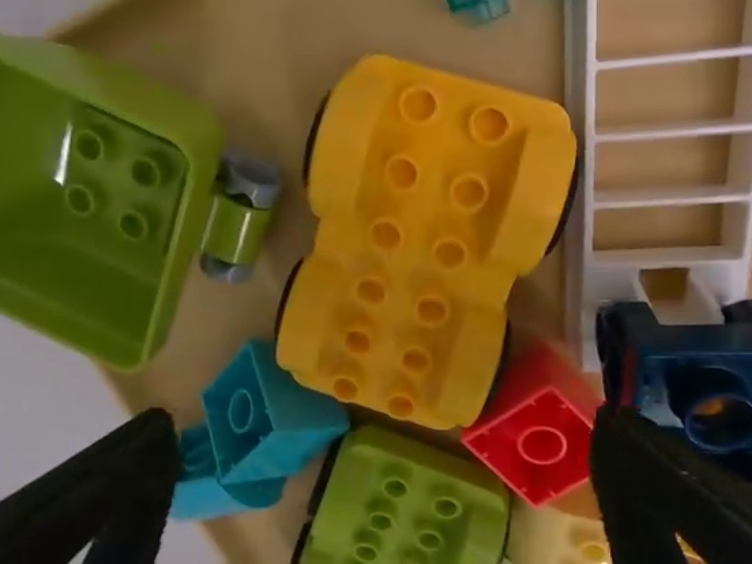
tip-to-green bin block @ (71,196) offset:
left by 81 millimetres, then up by 23 millimetres, then forward by 58 millimetres
the dark blue block @ (717,387) from fingertips, gripper axes:
right by 64 millimetres, then up by 3 millimetres, then forward by 8 millimetres
TCP lateral offset to the red block @ (534,424):
right by 40 millimetres
tool tip to the red block @ (534,424) along axis:
35 millimetres
